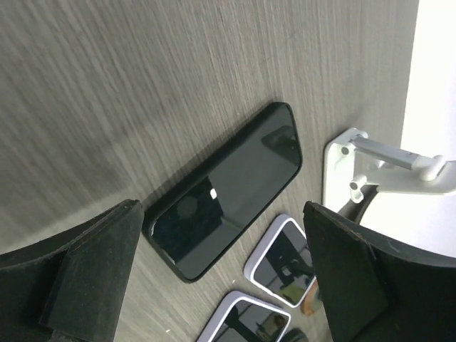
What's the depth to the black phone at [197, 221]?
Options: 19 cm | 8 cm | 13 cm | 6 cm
19 cm
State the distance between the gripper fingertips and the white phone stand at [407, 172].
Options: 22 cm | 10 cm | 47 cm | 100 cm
22 cm
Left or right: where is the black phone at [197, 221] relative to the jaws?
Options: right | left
left
